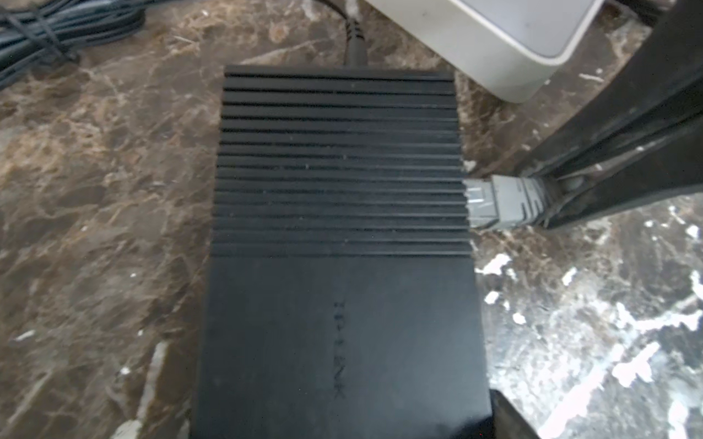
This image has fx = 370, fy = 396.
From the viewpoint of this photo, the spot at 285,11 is 14.0 cm away.
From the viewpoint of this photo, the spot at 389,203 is 9.3 cm away.
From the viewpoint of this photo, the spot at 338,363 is 8.3 cm away.
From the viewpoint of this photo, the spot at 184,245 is 11.3 cm away.
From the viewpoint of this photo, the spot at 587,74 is 15.2 cm away.
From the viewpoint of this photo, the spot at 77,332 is 10.3 cm away.
